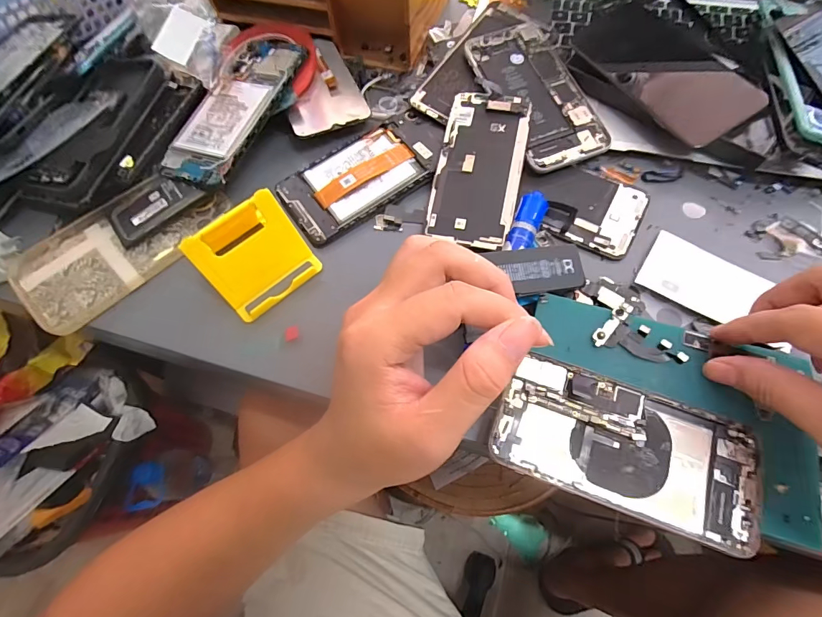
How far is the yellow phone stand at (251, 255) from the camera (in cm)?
29.3
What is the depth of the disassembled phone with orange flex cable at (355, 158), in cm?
33.6
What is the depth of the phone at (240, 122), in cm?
34.8
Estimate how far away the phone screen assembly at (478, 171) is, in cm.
32.3
